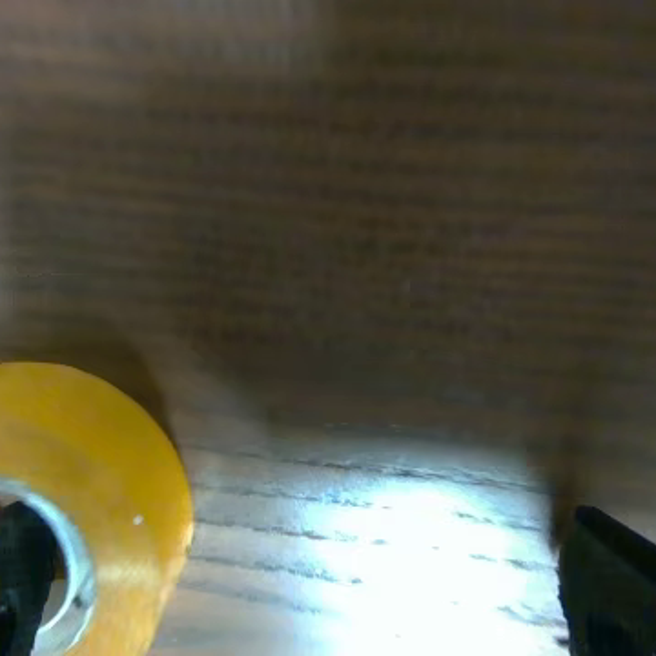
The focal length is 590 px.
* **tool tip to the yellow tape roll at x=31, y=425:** 0.044 m
